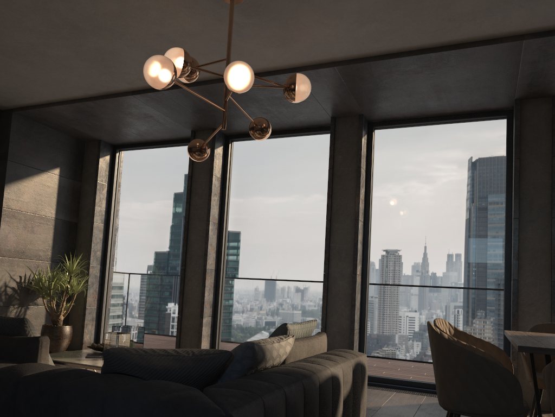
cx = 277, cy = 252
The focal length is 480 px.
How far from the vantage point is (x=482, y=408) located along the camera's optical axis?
2.36 metres

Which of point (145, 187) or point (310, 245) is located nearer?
point (310, 245)

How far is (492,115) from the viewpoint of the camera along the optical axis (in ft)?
16.7

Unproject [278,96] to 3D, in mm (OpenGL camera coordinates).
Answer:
(14, 1639, -5053)

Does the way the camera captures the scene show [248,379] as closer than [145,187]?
Yes

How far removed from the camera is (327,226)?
214 inches

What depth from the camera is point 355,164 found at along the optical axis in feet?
17.7

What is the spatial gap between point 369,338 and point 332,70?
2873 millimetres

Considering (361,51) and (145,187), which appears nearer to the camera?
(361,51)

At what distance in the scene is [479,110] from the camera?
5.11 meters

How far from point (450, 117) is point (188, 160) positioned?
11.2 feet

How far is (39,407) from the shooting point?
1.73 metres

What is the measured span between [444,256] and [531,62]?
6.65ft

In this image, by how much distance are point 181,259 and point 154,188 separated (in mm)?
1133

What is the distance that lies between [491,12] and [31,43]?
12.7 feet

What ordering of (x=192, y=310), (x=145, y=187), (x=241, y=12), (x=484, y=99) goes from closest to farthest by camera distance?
(x=241, y=12), (x=484, y=99), (x=192, y=310), (x=145, y=187)

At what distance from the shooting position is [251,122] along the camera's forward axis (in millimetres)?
3987

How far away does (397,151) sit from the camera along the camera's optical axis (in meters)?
5.50

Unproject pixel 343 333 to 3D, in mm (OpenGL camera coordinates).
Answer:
(729, -884, -5256)

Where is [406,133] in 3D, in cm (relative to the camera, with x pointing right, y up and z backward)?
(147, 136, -548)

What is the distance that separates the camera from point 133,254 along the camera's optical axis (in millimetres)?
6840

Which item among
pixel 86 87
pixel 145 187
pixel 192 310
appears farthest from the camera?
pixel 145 187

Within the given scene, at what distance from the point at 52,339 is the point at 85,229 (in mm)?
1669
